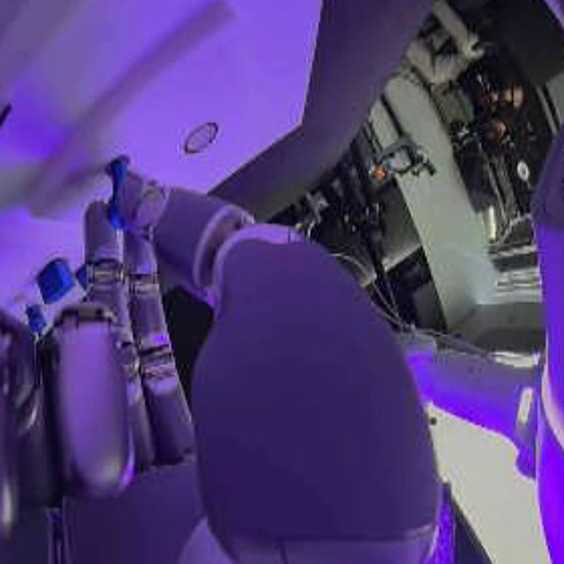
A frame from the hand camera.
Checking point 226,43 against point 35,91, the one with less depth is point 35,91.
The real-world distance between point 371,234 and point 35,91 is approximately 0.64 m.
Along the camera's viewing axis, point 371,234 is 0.63 m out.
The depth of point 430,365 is 0.47 m.
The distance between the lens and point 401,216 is 1.58 m.
